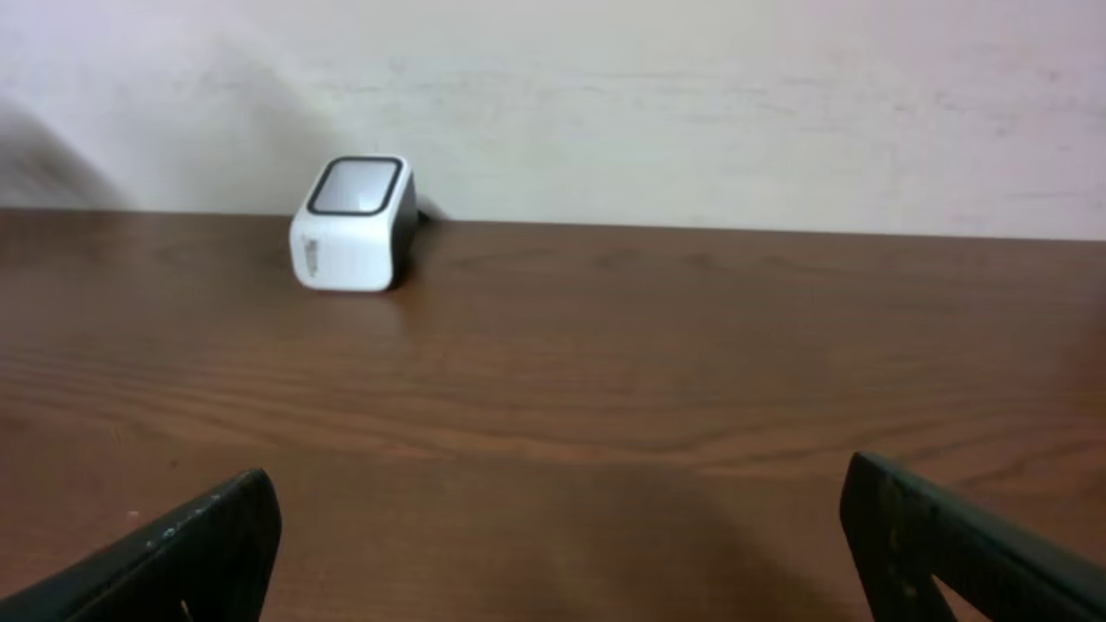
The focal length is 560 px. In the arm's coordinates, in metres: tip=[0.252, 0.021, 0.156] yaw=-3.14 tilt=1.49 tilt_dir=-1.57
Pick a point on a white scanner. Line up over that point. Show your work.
White scanner: at (355, 225)
Going straight down, the gripper lands: below the image
Offset right in the image ≈ -0.161 m
Offset up in the image ≈ 0.368 m
Image right, in the arm's axes = (cos(yaw), sin(yaw)) = (cos(-3.14), sin(-3.14)) = (-1.000, -0.002)
Image up, in the arm's axes = (-sin(yaw), cos(yaw)) = (0.002, -1.000)
Move = offset right × image right + offset up × image up = -0.161 × (-1.000, -0.002) + 0.368 × (0.002, -1.000) = (0.162, -0.368) m
Goal = tip + move = (0.252, 0.021) + (0.162, -0.368) = (0.414, -0.347) m
Length of the move = √(0.162² + (-0.368)²) = 0.402 m
Lined up before the move (within 0.02 m)? 0.402 ≥ 0.02, so no
